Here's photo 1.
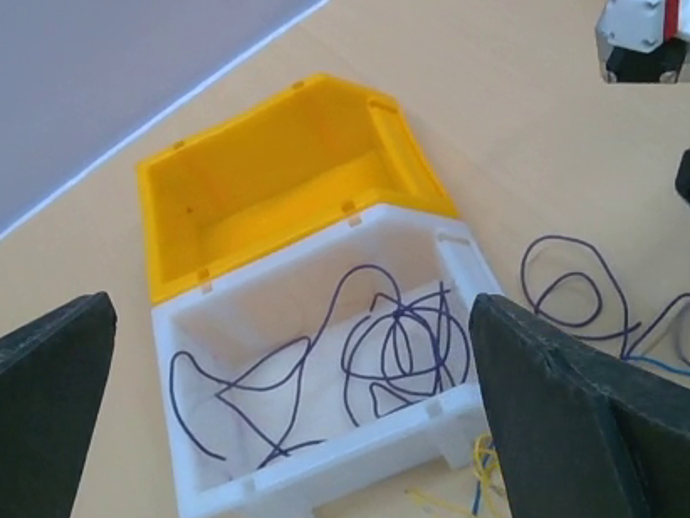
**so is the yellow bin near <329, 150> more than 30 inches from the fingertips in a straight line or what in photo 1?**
Nope

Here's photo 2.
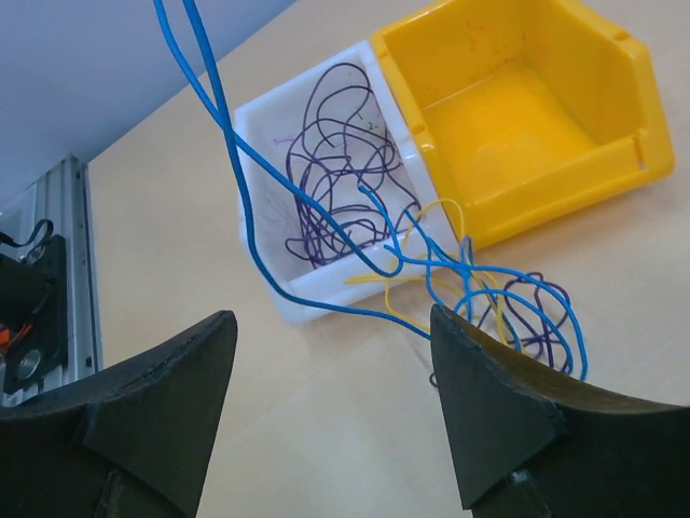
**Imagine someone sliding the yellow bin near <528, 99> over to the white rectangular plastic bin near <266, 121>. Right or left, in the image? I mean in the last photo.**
left

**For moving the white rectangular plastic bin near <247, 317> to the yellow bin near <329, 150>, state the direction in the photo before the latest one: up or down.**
up

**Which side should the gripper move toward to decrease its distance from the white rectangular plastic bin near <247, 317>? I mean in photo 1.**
left

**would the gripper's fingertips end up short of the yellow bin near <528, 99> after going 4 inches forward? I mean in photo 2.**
Yep

